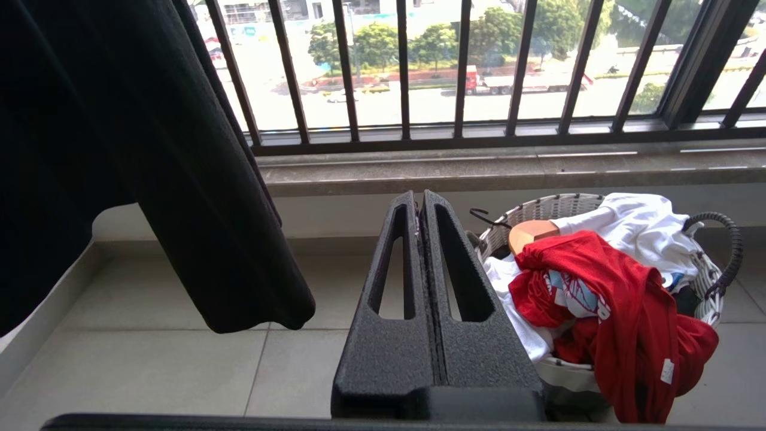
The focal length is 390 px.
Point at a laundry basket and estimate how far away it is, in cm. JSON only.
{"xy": [573, 394], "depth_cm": 62.3}
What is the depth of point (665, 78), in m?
0.90
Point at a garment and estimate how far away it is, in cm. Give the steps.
Position in the image: (647, 345)
Endpoints: (567, 359), (658, 273)
Size in the image = √((658 − 567)² + (359 − 273)²) = 125 px
Physical size ≈ 17.2 cm
Depth = focal length × physical size ÷ size in the image = 390 × 17.2 ÷ 125 = 53.7 cm
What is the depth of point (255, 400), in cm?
85.2
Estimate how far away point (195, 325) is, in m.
1.01
